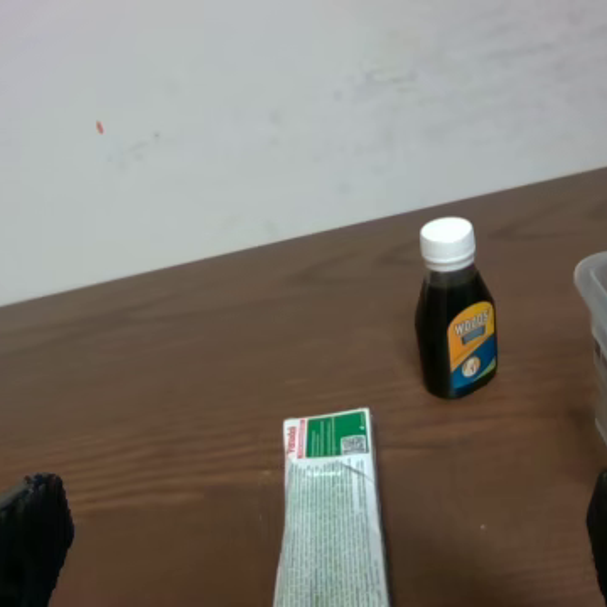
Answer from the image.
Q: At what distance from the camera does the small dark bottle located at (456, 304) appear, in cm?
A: 31.6
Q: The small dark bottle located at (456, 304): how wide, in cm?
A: 4.4
